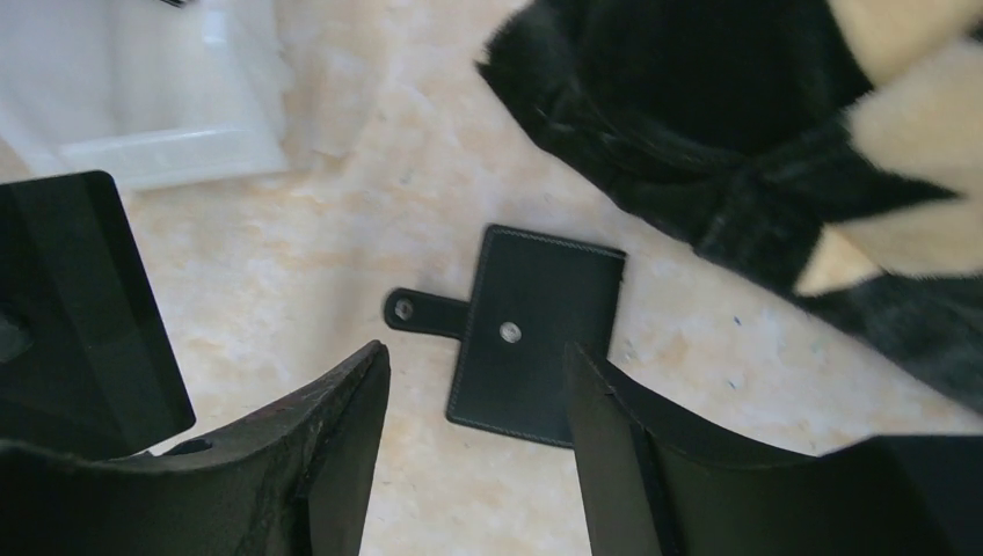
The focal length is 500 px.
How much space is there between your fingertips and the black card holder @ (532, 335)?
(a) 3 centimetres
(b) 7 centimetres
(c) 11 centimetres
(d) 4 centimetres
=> (c)
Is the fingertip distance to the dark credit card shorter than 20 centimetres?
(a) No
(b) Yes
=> (b)
